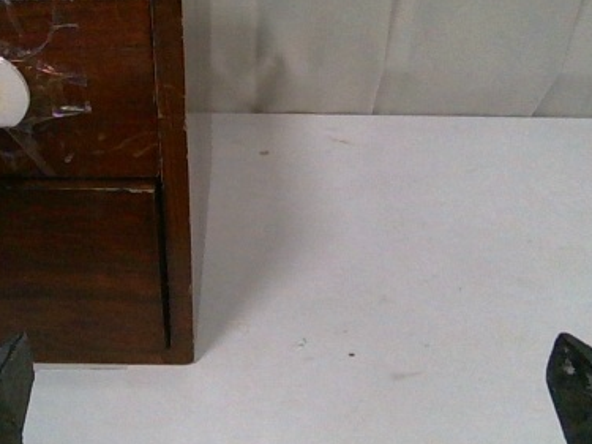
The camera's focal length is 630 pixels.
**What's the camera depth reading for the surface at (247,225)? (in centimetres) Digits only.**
48.4

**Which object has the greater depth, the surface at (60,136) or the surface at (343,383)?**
surface at (343,383)

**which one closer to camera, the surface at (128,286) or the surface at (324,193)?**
surface at (128,286)

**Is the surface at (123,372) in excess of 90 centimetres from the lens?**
no

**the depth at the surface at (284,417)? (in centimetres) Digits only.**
32.9

